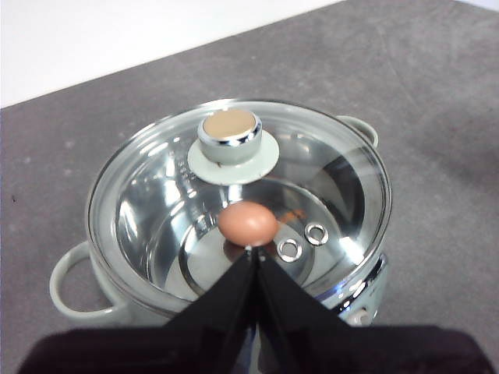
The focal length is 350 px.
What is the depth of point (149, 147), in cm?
34.2
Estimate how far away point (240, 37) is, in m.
0.805
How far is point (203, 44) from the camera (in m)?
0.797
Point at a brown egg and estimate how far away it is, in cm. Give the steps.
Location: (247, 223)
Edge pixels: (217, 224), (278, 224)
Apparent size = 278 - 217 = 61 px
Real size ≈ 5.3 cm
Distance from the camera = focal length · real size / apparent size = 350 · 5.3 / 61 = 30.4 cm
